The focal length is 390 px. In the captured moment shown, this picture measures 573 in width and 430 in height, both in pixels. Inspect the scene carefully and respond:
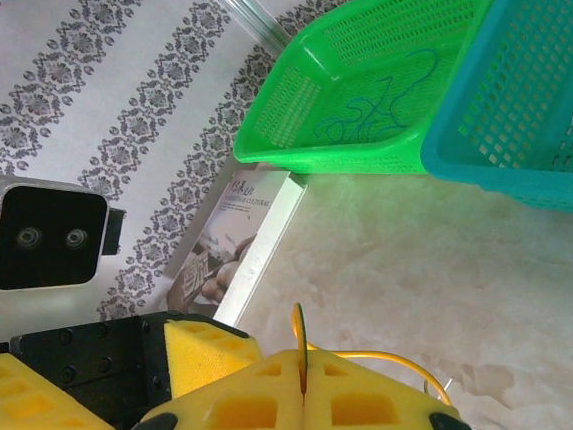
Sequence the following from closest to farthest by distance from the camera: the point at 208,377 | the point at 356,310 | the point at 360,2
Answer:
the point at 208,377, the point at 356,310, the point at 360,2

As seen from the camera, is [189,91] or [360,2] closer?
[360,2]

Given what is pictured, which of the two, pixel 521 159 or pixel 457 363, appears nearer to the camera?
pixel 457 363

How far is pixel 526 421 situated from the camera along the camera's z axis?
0.257m

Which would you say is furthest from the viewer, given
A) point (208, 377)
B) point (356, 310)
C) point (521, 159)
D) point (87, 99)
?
point (87, 99)

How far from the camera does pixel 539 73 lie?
33.5 cm

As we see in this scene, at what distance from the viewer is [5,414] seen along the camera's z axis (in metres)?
0.098

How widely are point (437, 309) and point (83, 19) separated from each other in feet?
2.149

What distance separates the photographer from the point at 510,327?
29.3cm

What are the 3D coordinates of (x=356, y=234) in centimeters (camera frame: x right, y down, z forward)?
(8.3, 2.3, 46.5)

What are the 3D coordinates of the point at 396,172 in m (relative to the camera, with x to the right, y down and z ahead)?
(0.127, -0.049, 0.451)

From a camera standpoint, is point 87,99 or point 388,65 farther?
point 87,99

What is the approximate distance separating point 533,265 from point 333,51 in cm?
46.9

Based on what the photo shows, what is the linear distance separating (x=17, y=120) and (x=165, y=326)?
0.563 m

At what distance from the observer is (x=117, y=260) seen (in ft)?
2.247

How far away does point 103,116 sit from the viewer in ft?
2.138

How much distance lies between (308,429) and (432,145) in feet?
0.907

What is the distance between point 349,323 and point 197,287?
0.895 ft

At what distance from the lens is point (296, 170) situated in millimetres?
586

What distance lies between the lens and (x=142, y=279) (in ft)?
2.334

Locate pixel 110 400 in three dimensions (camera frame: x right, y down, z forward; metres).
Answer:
(-0.078, 0.083, 0.174)

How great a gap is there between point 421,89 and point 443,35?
7.7 centimetres

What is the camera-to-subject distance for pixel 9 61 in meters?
0.575
